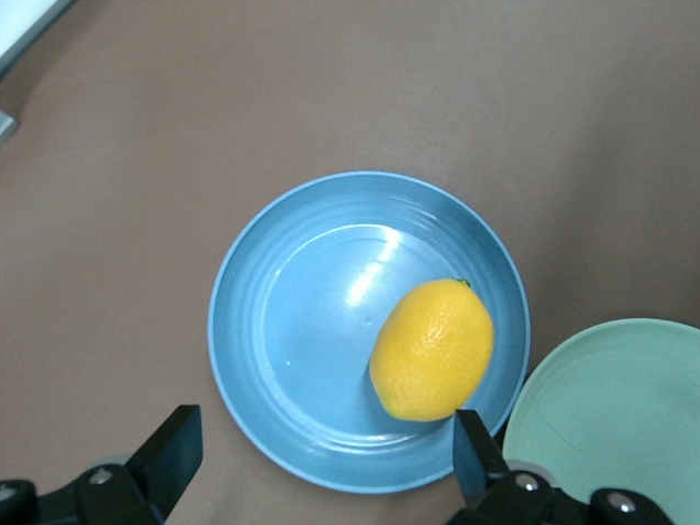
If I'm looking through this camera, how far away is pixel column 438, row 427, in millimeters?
Approximately 258 mm.

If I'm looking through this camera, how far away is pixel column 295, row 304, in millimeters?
It's about 284 mm away.

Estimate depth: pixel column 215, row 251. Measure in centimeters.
Roughly 29.8 cm.

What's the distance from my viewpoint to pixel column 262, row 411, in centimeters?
It's 25.4 cm away.

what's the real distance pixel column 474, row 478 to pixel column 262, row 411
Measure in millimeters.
I'd say 160 mm.

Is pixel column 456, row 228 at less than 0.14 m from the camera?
No

